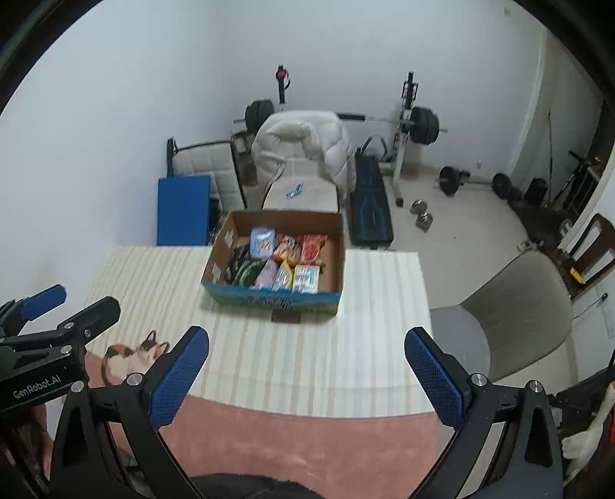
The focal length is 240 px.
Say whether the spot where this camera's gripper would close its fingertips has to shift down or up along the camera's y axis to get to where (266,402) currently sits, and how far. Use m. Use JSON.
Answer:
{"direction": "down", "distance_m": 0.277}

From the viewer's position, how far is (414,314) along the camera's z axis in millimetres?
561

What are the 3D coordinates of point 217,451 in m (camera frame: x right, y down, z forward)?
(-0.199, 0.428, 0.375)

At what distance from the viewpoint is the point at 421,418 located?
40.0 centimetres

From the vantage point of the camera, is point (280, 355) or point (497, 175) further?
point (497, 175)

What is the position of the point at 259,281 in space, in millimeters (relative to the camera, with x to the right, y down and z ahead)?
(-117, 54, 594)

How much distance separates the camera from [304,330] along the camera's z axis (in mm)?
558

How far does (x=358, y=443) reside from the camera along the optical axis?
385 mm

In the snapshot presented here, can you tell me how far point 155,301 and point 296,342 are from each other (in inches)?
17.89

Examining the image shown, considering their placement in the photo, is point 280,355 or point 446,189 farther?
point 446,189

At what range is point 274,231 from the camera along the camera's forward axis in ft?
2.294

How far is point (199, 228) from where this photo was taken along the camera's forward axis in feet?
3.529

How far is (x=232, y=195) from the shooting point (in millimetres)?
1200

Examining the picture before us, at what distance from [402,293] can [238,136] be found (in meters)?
1.863

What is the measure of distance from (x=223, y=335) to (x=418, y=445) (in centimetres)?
54.3

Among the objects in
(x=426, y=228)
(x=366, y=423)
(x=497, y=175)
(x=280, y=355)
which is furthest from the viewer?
(x=497, y=175)

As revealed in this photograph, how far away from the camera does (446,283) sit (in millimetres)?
1384

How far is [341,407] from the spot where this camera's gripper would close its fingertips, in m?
0.426

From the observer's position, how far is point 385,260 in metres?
0.669

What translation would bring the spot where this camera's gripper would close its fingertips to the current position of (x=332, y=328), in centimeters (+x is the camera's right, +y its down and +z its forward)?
(6.4, 12.8, 42.7)

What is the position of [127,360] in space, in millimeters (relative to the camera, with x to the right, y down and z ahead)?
(-518, 291, 498)

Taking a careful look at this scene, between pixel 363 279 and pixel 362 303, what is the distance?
0.074m

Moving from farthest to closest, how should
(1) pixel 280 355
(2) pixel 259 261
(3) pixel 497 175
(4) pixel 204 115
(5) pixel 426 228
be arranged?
(3) pixel 497 175, (5) pixel 426 228, (4) pixel 204 115, (2) pixel 259 261, (1) pixel 280 355

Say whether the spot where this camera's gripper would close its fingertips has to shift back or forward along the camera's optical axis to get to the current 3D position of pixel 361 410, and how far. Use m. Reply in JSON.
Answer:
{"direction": "forward", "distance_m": 0.301}

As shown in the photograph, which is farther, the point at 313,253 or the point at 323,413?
the point at 313,253

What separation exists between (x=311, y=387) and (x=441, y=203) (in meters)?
2.023

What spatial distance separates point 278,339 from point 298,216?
1.092ft
